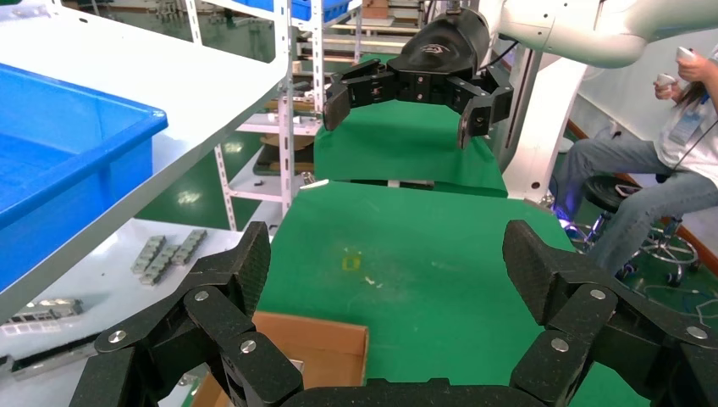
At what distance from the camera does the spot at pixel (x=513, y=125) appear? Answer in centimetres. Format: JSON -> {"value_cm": 181.8}
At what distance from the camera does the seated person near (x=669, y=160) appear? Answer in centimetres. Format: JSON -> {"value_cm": 168.0}
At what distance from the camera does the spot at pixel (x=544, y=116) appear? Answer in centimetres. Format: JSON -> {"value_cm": 174.9}
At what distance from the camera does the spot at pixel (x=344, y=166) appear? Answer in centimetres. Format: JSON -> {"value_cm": 144.9}
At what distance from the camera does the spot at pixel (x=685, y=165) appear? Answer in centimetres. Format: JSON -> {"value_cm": 161.3}
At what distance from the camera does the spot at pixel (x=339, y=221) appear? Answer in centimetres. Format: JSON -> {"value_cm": 78.0}
